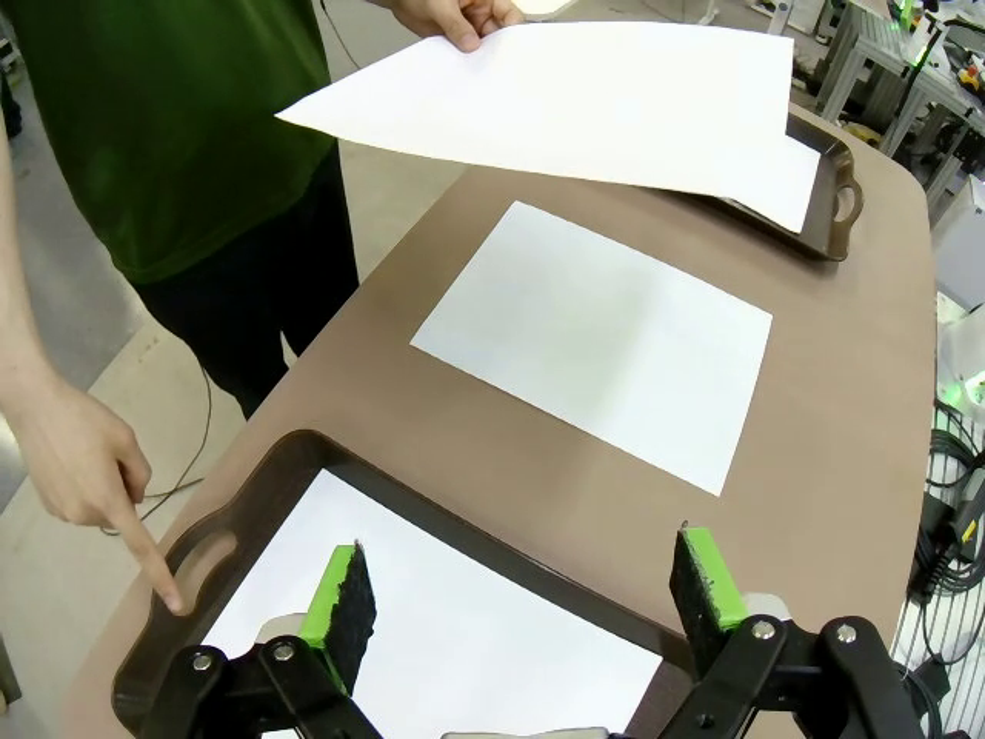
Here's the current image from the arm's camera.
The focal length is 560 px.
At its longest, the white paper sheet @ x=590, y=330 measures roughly 296 millimeters.
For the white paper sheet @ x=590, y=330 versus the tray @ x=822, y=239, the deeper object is the tray.
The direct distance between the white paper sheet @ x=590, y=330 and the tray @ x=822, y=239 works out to 344 millimeters.
